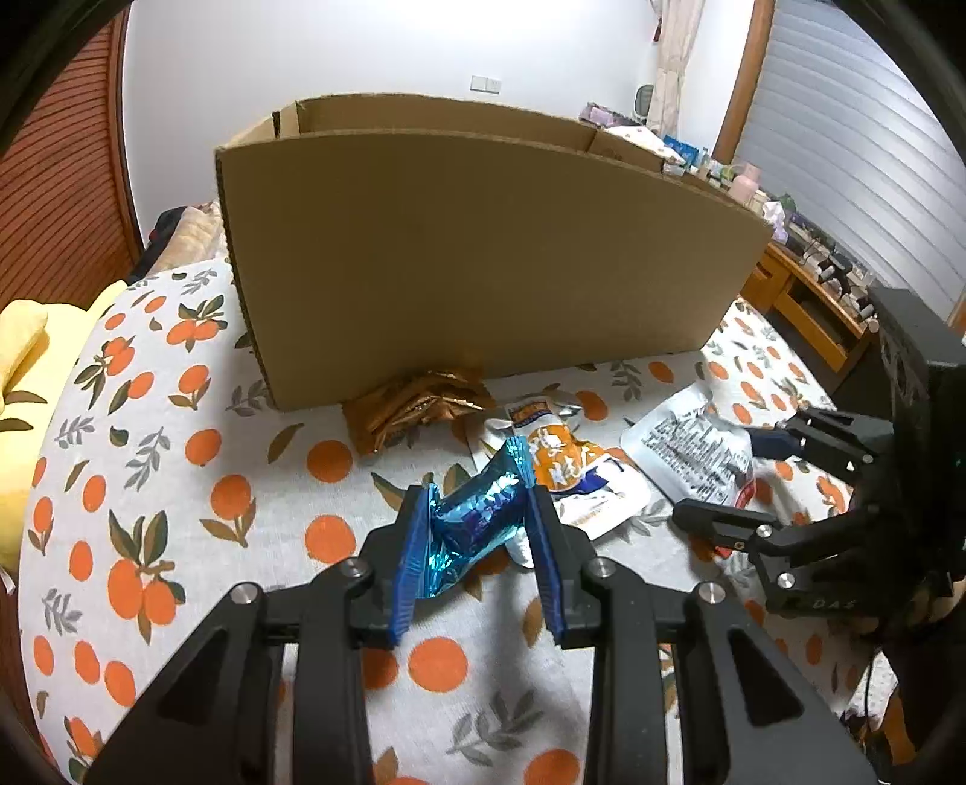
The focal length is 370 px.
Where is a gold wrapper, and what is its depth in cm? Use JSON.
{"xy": [417, 405], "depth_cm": 15.3}
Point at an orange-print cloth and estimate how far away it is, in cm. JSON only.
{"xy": [182, 483], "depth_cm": 12.3}
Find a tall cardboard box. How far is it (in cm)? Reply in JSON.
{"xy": [483, 254], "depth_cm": 13.1}
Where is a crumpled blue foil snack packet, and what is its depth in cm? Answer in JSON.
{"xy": [477, 514], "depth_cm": 11.2}
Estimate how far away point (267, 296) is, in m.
0.112
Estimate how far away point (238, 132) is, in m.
1.152
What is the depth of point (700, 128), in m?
1.317
